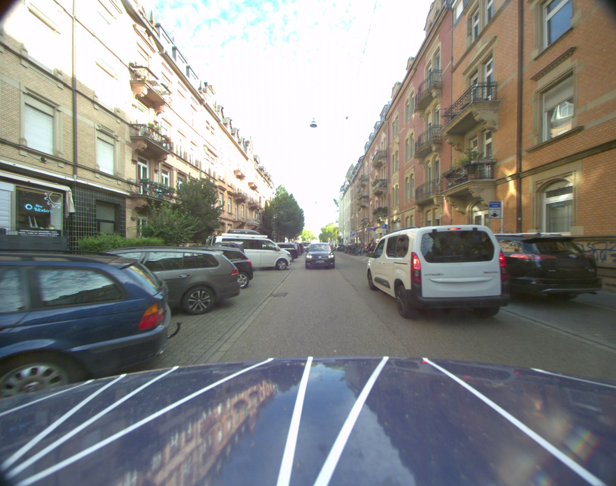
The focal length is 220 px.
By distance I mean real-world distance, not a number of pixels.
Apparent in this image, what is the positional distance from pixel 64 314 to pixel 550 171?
1251 centimetres

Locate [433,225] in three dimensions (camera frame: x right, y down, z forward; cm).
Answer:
(876, -122, 1545)

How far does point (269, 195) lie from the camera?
2140 inches

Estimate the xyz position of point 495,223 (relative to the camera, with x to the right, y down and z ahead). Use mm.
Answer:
(8353, -846, 9838)

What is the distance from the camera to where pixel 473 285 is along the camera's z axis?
12.4ft

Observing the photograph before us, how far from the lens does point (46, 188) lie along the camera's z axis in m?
9.83

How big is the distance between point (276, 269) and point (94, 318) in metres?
11.2

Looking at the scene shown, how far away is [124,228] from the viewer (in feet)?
45.1

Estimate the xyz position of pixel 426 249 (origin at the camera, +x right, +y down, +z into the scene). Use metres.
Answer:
(2.11, 0.11, 3.96)

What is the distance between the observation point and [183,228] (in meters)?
13.8

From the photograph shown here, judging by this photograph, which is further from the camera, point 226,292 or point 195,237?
point 195,237

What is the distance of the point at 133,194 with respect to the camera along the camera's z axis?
14.4 metres

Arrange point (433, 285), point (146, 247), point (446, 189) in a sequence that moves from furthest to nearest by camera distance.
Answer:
point (446, 189)
point (146, 247)
point (433, 285)

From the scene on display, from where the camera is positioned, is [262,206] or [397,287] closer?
[397,287]

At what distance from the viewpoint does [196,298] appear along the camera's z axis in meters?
4.80

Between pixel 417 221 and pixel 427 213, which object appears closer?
pixel 427 213

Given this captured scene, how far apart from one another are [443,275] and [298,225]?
4269 centimetres

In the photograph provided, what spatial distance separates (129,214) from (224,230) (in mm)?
15096

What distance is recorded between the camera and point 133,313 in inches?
92.1

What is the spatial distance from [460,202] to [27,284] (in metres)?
14.8

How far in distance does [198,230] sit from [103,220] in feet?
15.7

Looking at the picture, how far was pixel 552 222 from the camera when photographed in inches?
324

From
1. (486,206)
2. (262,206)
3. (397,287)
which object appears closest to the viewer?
(397,287)
